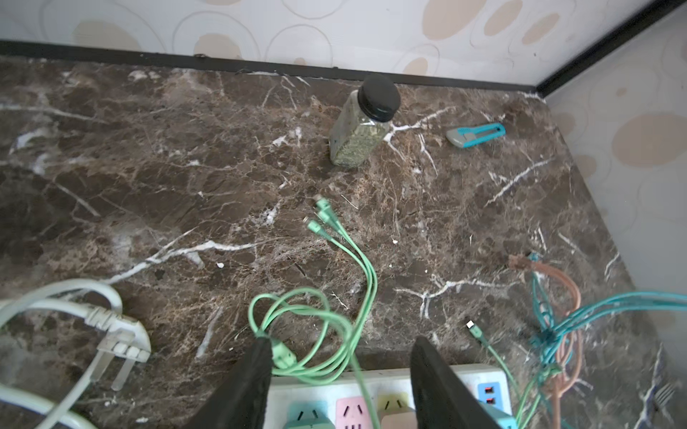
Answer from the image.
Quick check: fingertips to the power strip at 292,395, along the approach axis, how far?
5.5 cm
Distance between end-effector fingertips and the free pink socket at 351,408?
16.5 cm
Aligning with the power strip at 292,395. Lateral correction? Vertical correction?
3.9 cm left; 12.9 cm down
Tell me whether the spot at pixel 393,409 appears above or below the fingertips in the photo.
below
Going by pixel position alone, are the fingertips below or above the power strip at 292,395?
above
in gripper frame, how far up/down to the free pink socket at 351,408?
15.4 cm down
